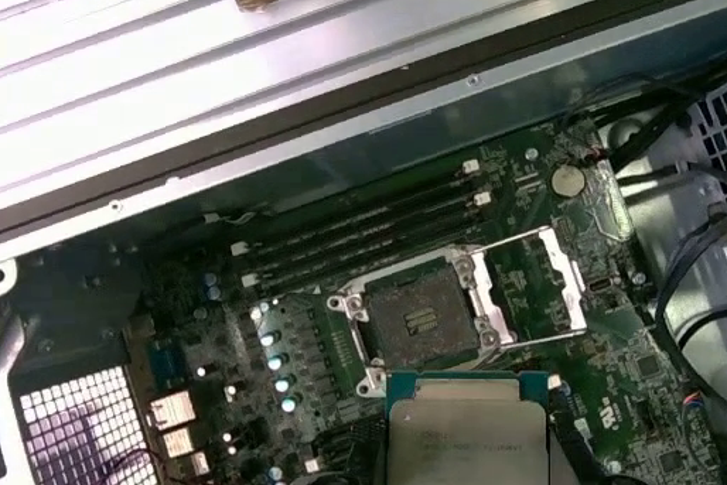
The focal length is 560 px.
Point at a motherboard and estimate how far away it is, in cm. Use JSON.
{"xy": [491, 255], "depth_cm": 34.6}
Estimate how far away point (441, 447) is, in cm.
15.1
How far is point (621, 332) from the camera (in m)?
0.342
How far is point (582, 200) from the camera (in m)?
0.348
